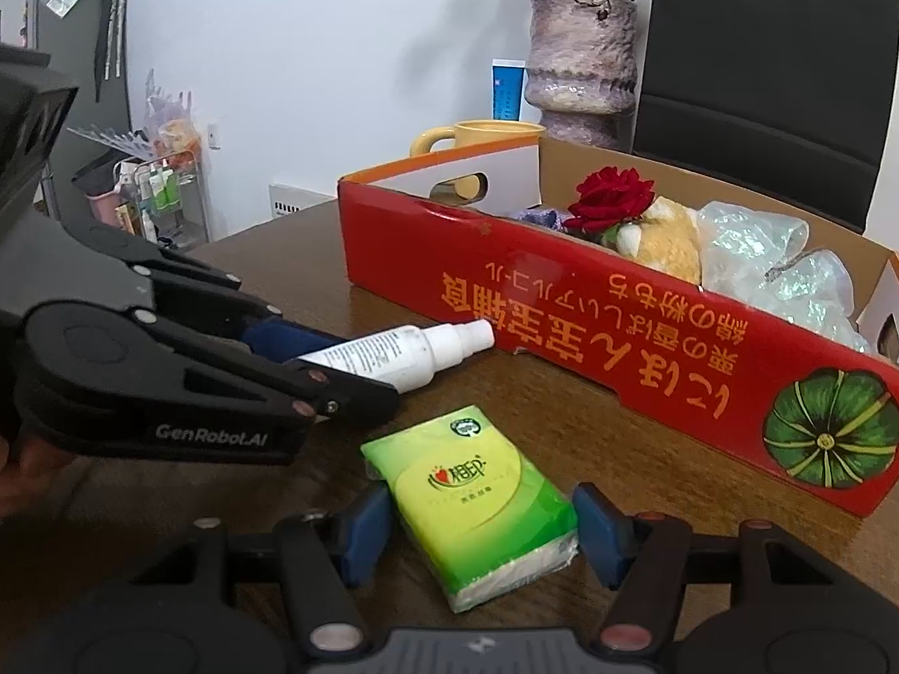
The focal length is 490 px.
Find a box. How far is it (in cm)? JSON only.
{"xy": [687, 357], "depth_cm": 18.6}
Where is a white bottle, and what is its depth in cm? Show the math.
Location: (404, 357)
Endpoints: (392, 329), (409, 390)
Apparent size = sqrt((409 - 392)**2 + (390 - 329)**2) = 63 px
Real size ~ 2.8 cm
Distance = focal length * real size / apparent size = 490 * 2.8 / 63 = 21.8 cm
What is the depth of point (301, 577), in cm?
7.0
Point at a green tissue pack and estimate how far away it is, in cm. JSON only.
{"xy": [489, 522], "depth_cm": 13.1}
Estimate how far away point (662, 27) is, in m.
0.377
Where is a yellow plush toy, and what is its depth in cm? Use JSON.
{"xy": [666, 240], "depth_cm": 26.2}
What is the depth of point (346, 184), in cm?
26.6
